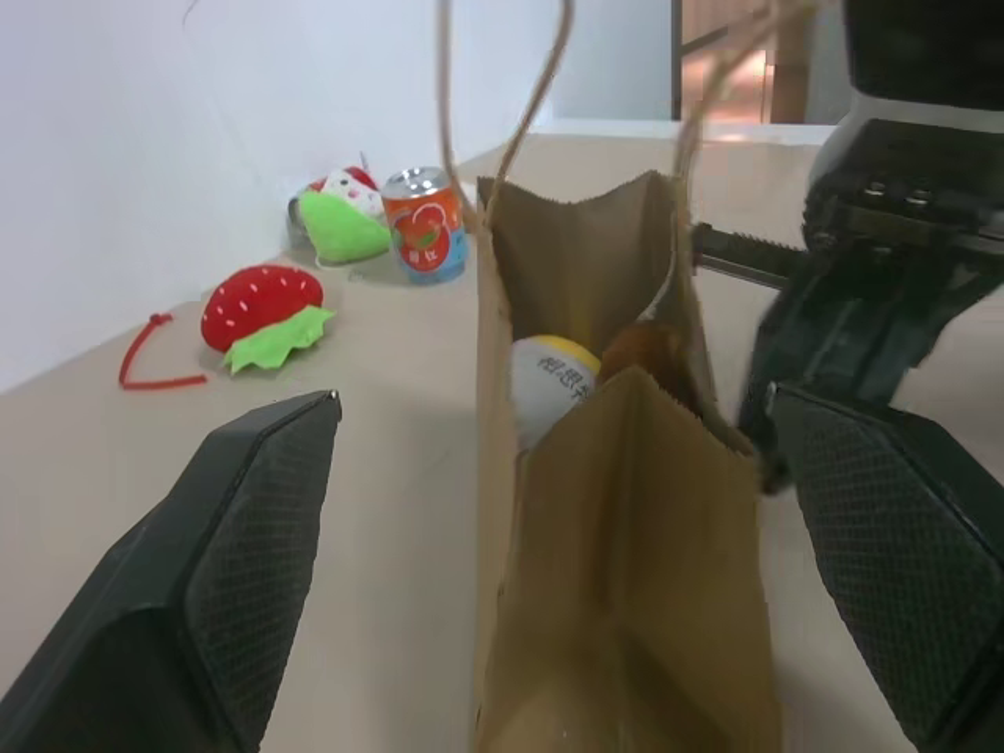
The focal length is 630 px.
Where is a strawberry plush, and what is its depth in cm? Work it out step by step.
Location: (262, 314)
Edge pixels: (214, 349), (315, 280)
Size in the image = √((315 - 214)² + (349 - 280)²) = 122 px
Real size ≈ 9.2 cm
Distance from the camera = focal length × real size / size in the image = 630 × 9.2 / 122 = 47.5 cm
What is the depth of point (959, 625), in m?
0.062
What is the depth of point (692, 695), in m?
0.183
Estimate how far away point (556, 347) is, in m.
0.268
